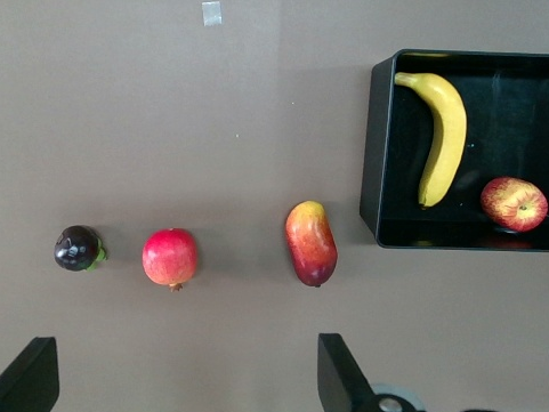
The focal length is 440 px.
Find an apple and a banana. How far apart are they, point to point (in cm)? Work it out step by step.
Apple: pixel (513, 202), depth ~ 57.7 cm
Banana: pixel (444, 99), depth ~ 57.9 cm
Gap in the image plane ~ 16.2 cm
Depth gap = 57.9 - 57.7 = 0.2 cm
Straight-line distance = sqrt(gap in the image plane**2 + depth gap**2) = sqrt(16.2**2 + 0.2**2) = 16.2 cm
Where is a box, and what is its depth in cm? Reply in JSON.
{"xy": [519, 98], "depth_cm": 61.5}
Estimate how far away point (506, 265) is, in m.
0.66
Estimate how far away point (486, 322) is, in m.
0.68
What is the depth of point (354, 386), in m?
0.12
